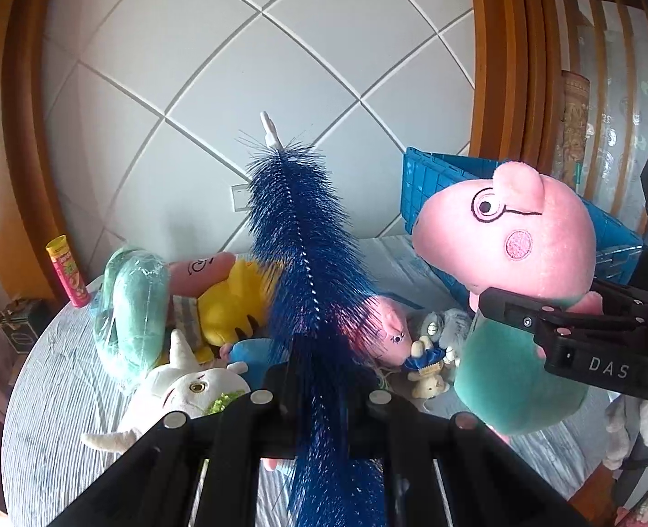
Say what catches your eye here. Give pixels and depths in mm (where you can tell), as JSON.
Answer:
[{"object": "round striped table", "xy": [58, 396]}, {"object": "yellow-pink tube", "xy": [69, 271]}, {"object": "small pink pig", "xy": [387, 332], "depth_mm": 407}, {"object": "yellow plush", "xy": [232, 300], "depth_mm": 449}, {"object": "long blue bristle brush", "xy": [305, 236], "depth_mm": 131}, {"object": "white horned plush", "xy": [190, 383], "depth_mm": 269}]

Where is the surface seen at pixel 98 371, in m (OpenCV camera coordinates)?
(-0.465, 0.218, 0.415)

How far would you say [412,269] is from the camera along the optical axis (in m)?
0.728

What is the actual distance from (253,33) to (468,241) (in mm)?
781

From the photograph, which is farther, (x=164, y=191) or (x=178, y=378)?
(x=164, y=191)

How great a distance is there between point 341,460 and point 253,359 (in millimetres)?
296

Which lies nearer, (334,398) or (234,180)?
(334,398)

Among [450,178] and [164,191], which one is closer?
[450,178]

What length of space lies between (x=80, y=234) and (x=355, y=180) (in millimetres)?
955

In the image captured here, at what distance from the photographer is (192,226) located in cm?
81.7

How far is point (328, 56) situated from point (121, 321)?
31.86 inches

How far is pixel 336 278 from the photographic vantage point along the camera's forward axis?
0.401 ft

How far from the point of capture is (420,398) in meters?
0.409

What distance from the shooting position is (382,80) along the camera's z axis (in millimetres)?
722

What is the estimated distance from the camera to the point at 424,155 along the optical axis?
620 mm

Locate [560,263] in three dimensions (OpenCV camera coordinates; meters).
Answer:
(0.149, -0.001, 0.132)

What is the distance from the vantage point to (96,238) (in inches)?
28.51

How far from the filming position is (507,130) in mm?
770
